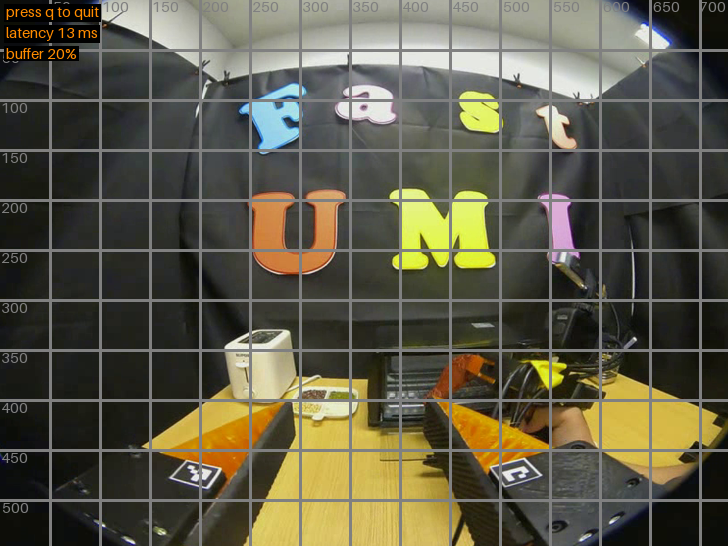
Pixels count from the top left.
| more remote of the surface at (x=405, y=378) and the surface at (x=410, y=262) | The surface at (x=410, y=262) |
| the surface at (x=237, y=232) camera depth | 0.884 m |
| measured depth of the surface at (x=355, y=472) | 0.351 m |
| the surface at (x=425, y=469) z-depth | 0.352 m |
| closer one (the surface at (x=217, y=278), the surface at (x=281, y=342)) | The surface at (x=281, y=342) |
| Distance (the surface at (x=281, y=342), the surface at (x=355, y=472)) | 0.411 m |
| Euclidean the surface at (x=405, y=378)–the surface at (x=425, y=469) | 0.310 m |
